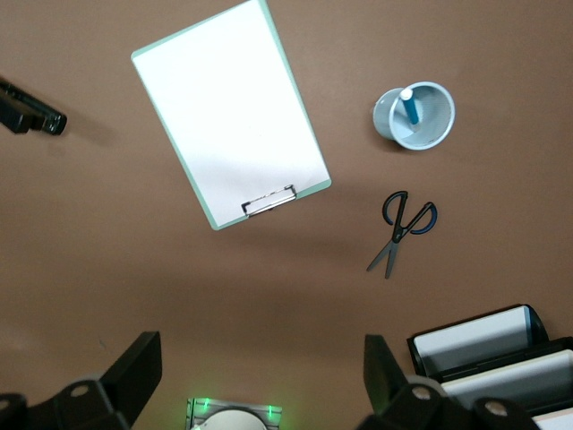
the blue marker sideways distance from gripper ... 6.5 inches to the right
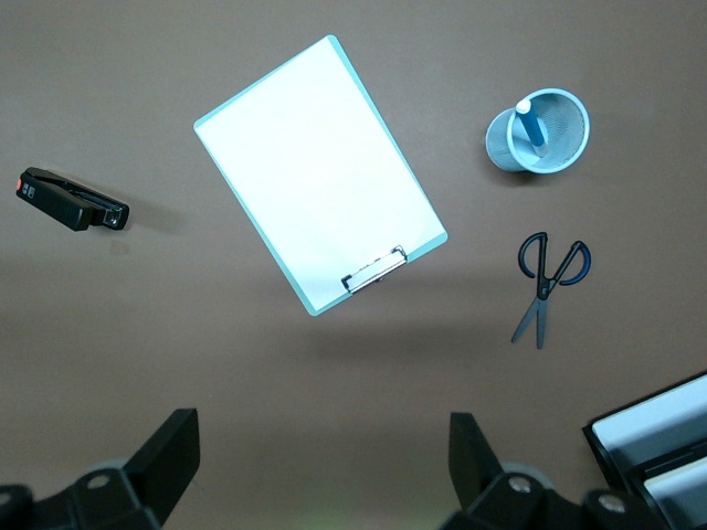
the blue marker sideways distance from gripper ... 7.5 inches to the right
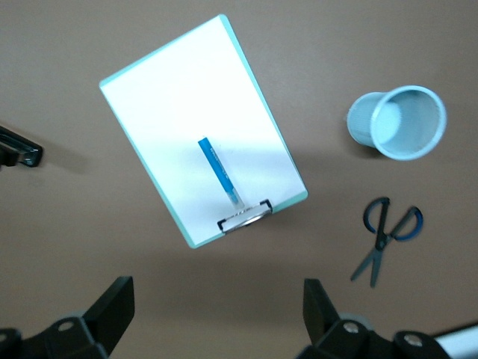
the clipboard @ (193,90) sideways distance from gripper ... 2.4 inches to the left
